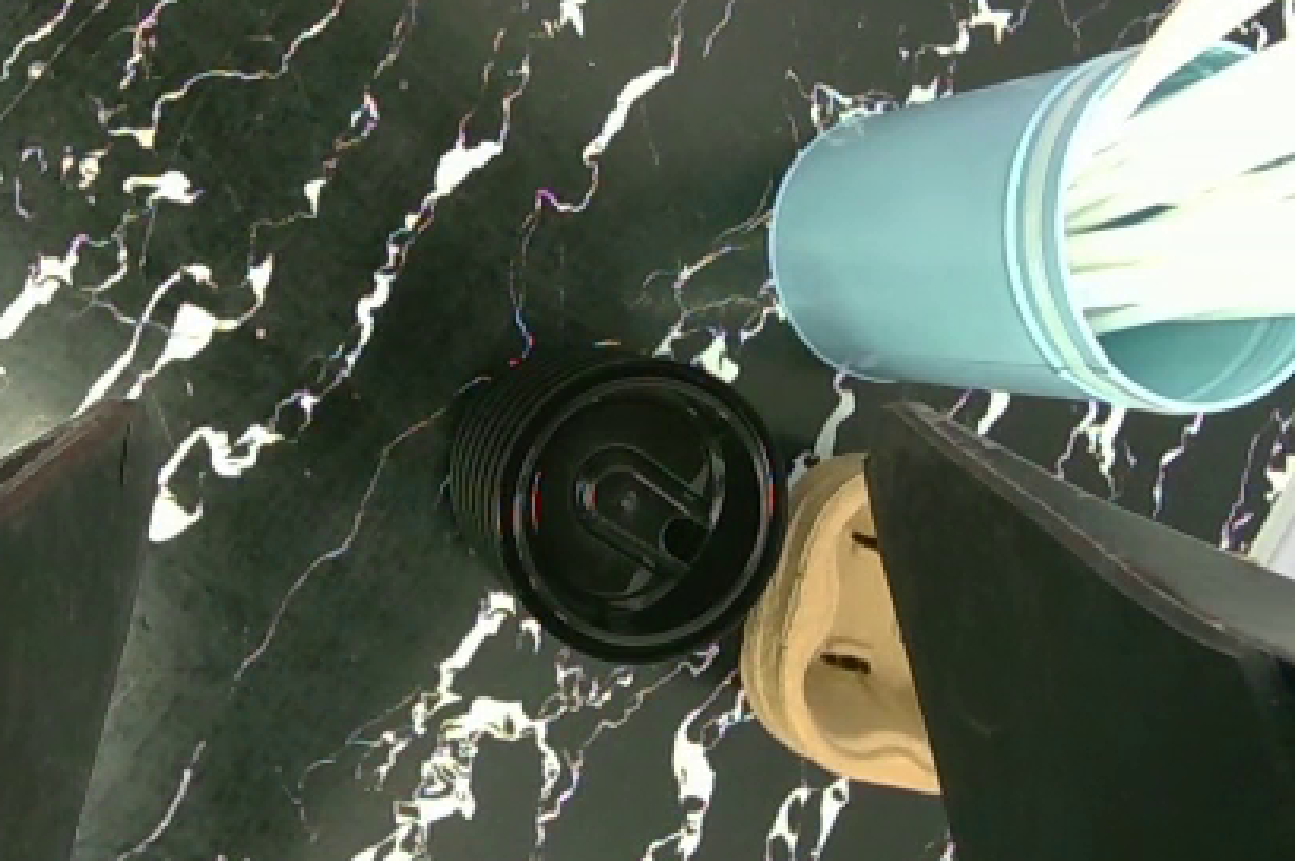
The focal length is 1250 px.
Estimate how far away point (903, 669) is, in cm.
45.7
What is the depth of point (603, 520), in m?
0.375
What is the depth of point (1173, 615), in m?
0.083
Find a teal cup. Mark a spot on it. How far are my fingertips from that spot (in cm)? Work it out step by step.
Where the fingertips would meet: pixel (507, 431), depth ≈ 14.9 cm
Teal cup: pixel (922, 216), depth ≈ 38.8 cm
Forward = object depth - fingertip depth = 38.8 - 14.9 = 23.9 cm
Right of the fingertips ≈ 12.7 cm
Down from the fingertips ≈ -3.6 cm
Total distance = √(forward² + right² + down²) = √(23.9² + 12.7² + (-3.6)²) = 27.3 cm
